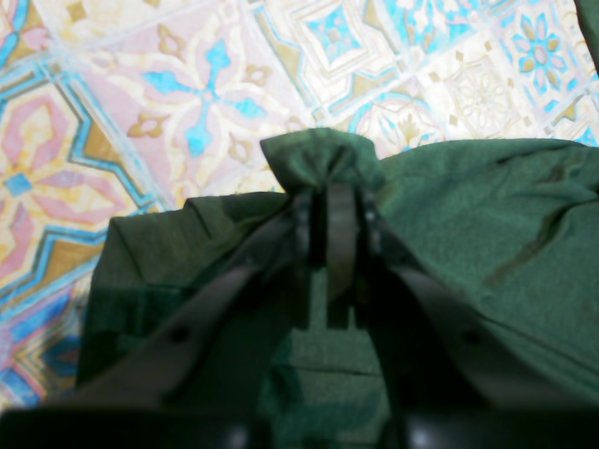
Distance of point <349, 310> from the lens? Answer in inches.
3.9 in

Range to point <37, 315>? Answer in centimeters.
15.0 cm

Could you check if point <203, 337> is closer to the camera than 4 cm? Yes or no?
no

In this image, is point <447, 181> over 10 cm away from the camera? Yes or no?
yes

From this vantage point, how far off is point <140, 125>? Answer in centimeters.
17.2 cm

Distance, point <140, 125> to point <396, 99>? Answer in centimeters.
15.3 cm

